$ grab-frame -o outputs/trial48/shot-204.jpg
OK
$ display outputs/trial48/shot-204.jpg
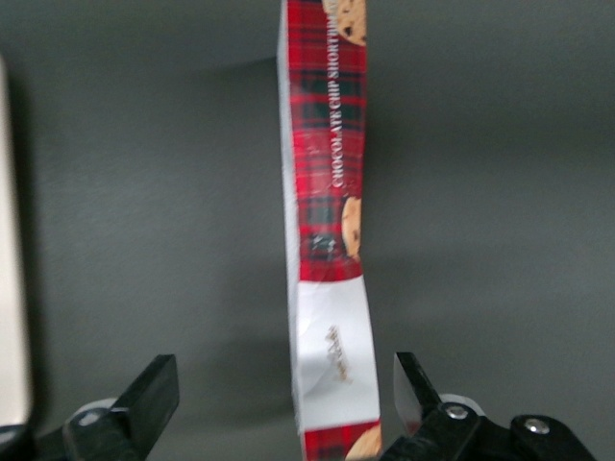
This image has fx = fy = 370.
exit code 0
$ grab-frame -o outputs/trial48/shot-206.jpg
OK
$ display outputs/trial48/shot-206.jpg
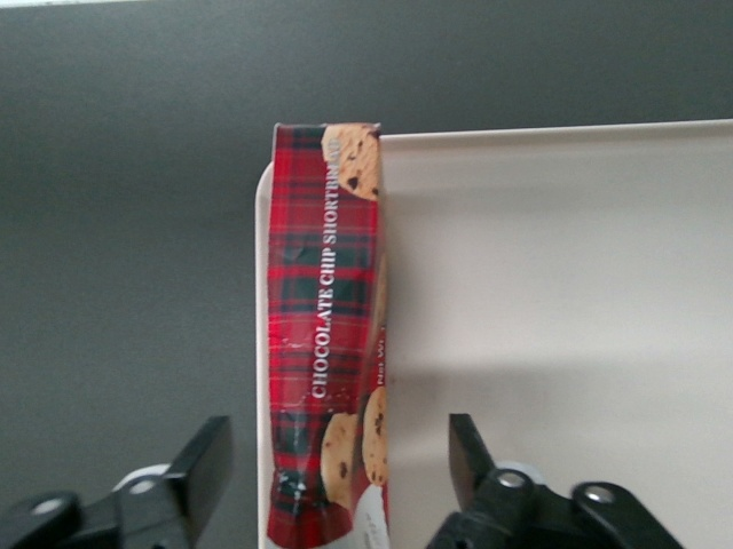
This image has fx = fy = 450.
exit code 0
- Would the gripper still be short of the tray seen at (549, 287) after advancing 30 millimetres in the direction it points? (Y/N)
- Y
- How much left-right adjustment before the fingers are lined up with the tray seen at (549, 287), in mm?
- right by 108 millimetres
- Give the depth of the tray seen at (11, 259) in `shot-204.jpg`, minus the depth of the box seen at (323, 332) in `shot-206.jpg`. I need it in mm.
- 74 millimetres
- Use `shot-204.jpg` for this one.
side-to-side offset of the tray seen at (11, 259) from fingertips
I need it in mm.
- left by 171 millimetres
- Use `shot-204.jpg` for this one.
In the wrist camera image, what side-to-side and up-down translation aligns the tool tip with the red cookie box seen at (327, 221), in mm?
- right by 21 millimetres, up by 55 millimetres
